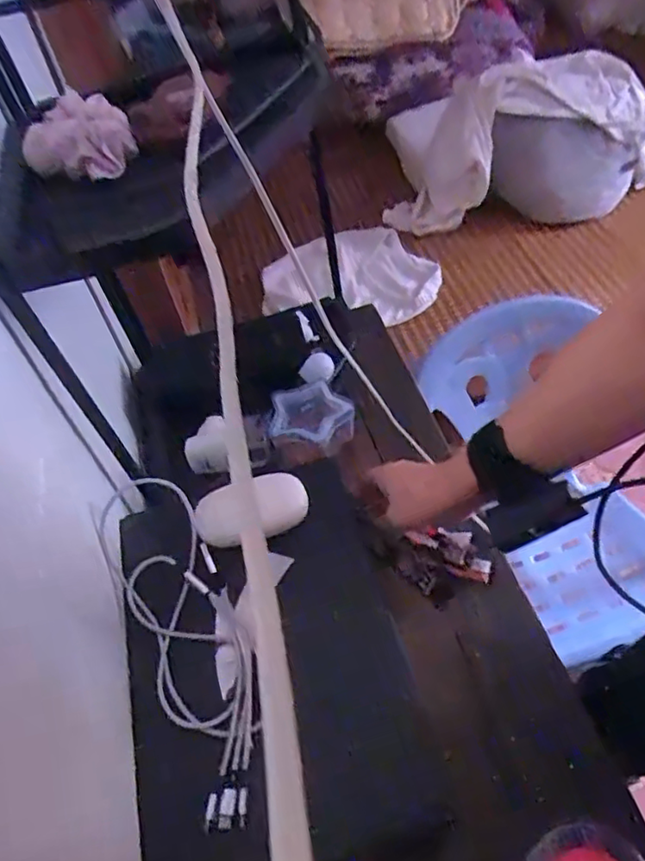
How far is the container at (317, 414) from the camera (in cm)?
60.0
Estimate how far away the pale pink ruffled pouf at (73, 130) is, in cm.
48.7
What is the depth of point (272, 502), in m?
0.524
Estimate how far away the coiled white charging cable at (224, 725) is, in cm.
47.1
